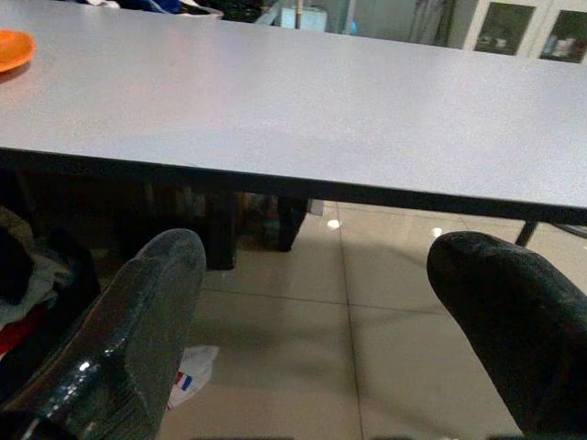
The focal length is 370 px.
Compute the norm of the vector from the spot at pixel column 361, row 187 to the spot at pixel column 312, row 211. (in centimeters) Answer in a sentence. As the crow flies, the spot at pixel column 361, row 187 to the spot at pixel column 312, row 211 is 118.9 centimeters.
How far do you reckon the spot at pixel column 393, row 401 is from the spot at pixel column 136, row 333 in centimeters? Answer in a sentence. The distance of the spot at pixel column 393, row 401 from the spot at pixel column 136, row 333 is about 90.0 centimeters.
Is the spot at pixel column 312, row 211 farther from the camera than the spot at pixel column 318, row 403, or is it the other way around? Answer in a sentence. Of the two, the spot at pixel column 312, row 211 and the spot at pixel column 318, row 403, the farther is the spot at pixel column 312, row 211.
does the camera sit more than 8 centimeters from the spot at pixel column 136, row 333 No.
Could you estimate how far the spot at pixel column 361, row 187 is from the camera in centimeters? Answer in a sentence. Seen from the camera, the spot at pixel column 361, row 187 lies at a depth of 24.8 centimeters.
Distance of the spot at pixel column 351, row 314 from the lens in centimeters? Answer in a sentence. The spot at pixel column 351, row 314 is at a depth of 104.2 centimeters.
What distance separates the spot at pixel column 16, row 87 from the camera in centimeters? Answer in a sentence. The spot at pixel column 16, row 87 has a depth from the camera of 31.5 centimeters.
what depth is the spot at pixel column 393, row 401 at
(in centimeters) Answer in a sentence. The camera depth at the spot at pixel column 393, row 401 is 83.3 centimeters.
